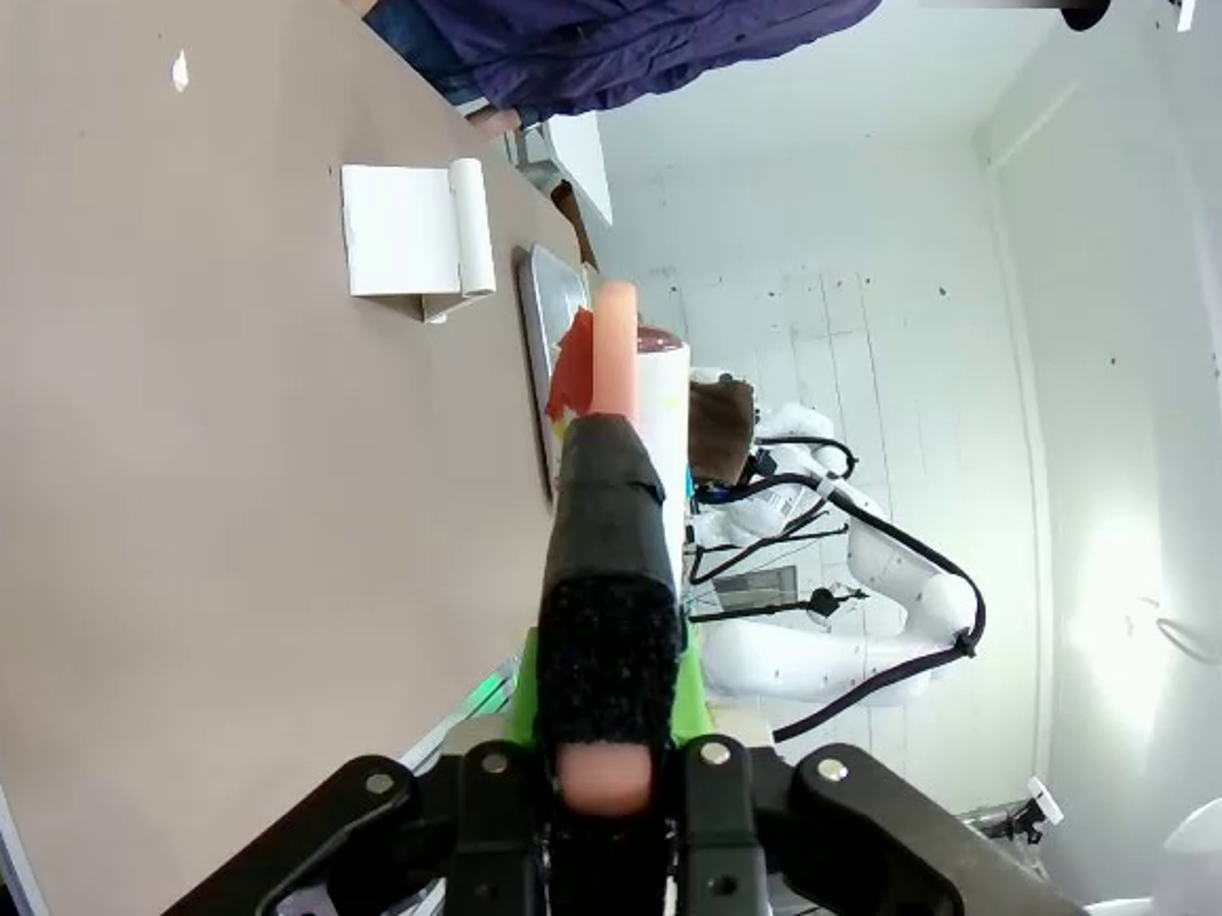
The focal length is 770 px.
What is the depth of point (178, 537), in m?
0.339
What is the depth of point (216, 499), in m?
0.372
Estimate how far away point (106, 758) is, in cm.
26.4
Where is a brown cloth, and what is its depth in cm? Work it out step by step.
Pixel: (722, 418)
Opposite edges: (721, 380), (721, 482)
Span in pixels = 482 − 380 = 102 px
Physical span ≈ 15.6 cm
Distance from the camera = focal length × physical span / span in pixels = 770 × 15.6 / 102 = 117.8 cm
